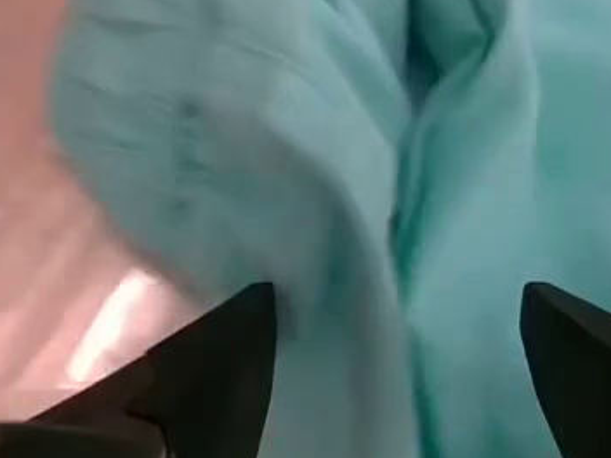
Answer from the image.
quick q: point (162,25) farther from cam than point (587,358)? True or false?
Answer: True
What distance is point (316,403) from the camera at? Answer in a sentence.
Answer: Point (316,403) has a depth from the camera of 135mm.
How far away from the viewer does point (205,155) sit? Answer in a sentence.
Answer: From where the picture was taken, point (205,155) is about 144mm away.
